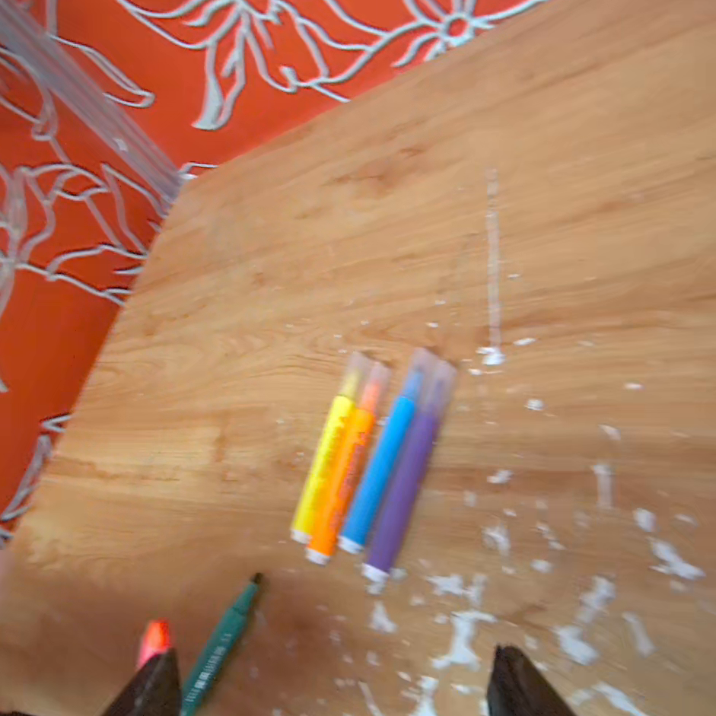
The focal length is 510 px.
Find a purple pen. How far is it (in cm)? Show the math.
Position in the image: (396, 513)
Endpoints: (373, 581), (444, 362)
Size in the image = √((444 − 373)² + (581 − 362)²) = 230 px
Actual size ≈ 13.5 cm
Depth = focal length × actual size / size in the image = 510 × 13.5 / 230 = 29.9 cm
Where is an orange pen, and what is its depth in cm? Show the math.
Position in the image: (350, 456)
Endpoints: (316, 563), (379, 363)
Size in the image = √((379 − 316)² + (563 − 363)²) = 210 px
Actual size ≈ 13.5 cm
Depth = focal length × actual size / size in the image = 510 × 13.5 / 210 = 32.8 cm
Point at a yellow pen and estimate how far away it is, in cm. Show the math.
Position in the image: (315, 491)
Endpoints: (298, 542), (361, 354)
Size in the image = √((361 − 298)² + (542 − 354)²) = 198 px
Actual size ≈ 13.4 cm
Depth = focal length × actual size / size in the image = 510 × 13.4 / 198 = 34.5 cm
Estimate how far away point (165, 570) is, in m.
0.415
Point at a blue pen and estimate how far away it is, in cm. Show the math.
Position in the image: (401, 415)
Endpoints: (348, 551), (426, 349)
Size in the image = √((426 − 348)² + (551 − 349)²) = 217 px
Actual size ≈ 13.4 cm
Depth = focal length × actual size / size in the image = 510 × 13.4 / 217 = 31.5 cm
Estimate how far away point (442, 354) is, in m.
0.352
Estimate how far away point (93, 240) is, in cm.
75.4
